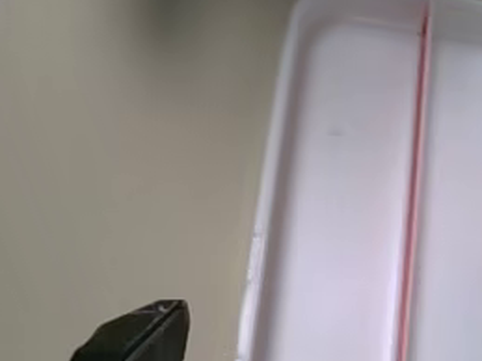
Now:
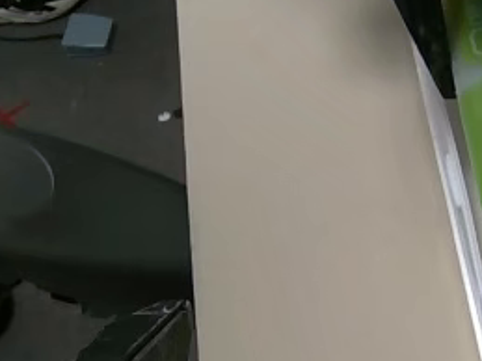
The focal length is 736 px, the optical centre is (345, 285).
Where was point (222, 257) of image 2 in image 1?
out of view
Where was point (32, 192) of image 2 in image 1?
out of view
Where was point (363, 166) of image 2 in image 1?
[160, 245]
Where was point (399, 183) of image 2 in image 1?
[195, 282]
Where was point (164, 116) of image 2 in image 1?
out of view
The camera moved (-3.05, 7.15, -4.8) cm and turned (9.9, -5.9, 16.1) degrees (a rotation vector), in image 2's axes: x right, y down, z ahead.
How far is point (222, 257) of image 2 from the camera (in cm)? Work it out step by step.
In image 1: out of view, so can't triangulate
Depth ~ 22.6 cm
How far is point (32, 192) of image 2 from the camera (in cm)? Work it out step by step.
In image 1: out of view, so can't triangulate
Depth ~ 40.0 cm
